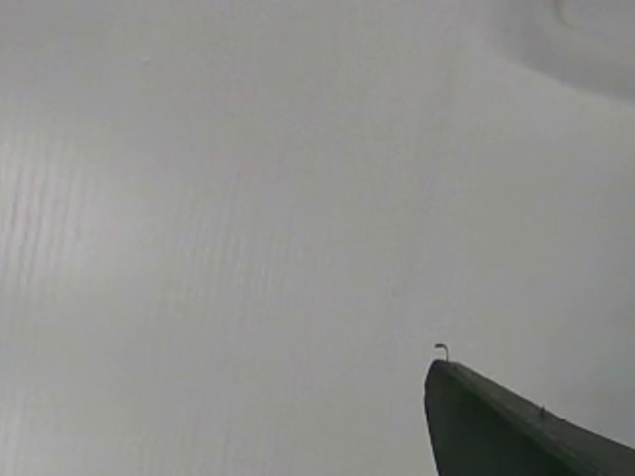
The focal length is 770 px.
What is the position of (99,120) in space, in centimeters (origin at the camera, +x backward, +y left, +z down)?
(-27.7, 8.1, -4.3)

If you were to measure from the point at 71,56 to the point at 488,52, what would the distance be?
9.03 inches

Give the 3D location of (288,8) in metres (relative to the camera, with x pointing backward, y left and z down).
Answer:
(-0.328, 0.014, -0.094)

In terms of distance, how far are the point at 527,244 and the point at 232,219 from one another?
0.676 feet

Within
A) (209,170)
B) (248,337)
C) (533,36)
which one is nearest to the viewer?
(209,170)

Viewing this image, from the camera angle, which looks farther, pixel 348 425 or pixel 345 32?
pixel 348 425

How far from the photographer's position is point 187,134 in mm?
303

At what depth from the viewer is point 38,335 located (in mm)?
270

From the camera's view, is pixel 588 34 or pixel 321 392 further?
pixel 588 34

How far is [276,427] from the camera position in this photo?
0.352 metres

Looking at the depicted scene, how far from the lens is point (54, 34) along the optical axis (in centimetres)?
26.2

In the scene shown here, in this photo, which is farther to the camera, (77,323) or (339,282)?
(339,282)

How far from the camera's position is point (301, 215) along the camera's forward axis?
1.137 feet

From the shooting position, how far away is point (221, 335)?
12.79 inches

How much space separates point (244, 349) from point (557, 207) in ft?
0.752

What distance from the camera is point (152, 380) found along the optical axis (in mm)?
304

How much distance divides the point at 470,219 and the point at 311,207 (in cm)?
11.1

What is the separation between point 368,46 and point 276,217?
0.091 m

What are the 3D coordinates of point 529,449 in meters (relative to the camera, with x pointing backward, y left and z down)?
(-0.105, -0.027, 0.028)

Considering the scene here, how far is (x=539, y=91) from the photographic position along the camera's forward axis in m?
0.448

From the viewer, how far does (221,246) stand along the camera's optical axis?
319 mm

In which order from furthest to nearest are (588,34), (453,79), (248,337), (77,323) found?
(588,34) > (453,79) > (248,337) > (77,323)

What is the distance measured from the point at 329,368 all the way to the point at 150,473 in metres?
0.102
